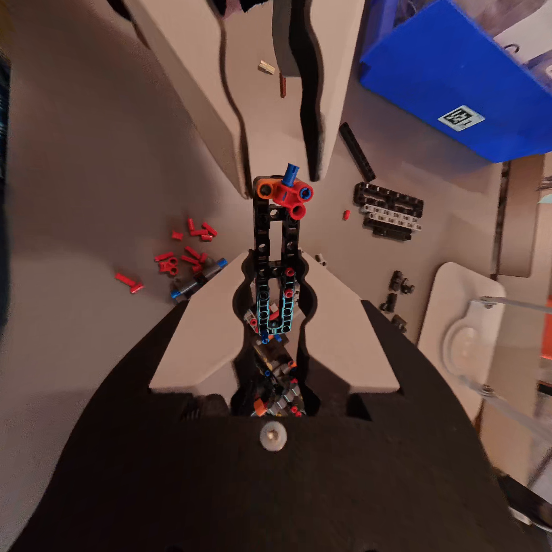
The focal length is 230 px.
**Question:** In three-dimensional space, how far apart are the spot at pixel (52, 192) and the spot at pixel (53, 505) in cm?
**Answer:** About 21.8 cm, straight-line.

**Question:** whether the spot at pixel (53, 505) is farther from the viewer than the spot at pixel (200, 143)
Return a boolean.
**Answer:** false

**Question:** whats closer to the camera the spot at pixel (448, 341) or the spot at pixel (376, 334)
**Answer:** The spot at pixel (376, 334) sits closer.

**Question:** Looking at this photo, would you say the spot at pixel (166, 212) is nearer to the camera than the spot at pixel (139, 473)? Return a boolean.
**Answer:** false

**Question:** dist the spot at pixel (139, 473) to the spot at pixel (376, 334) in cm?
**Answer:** Around 7.2 cm.

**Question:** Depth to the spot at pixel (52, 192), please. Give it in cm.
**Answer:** I'd say 17.9 cm.

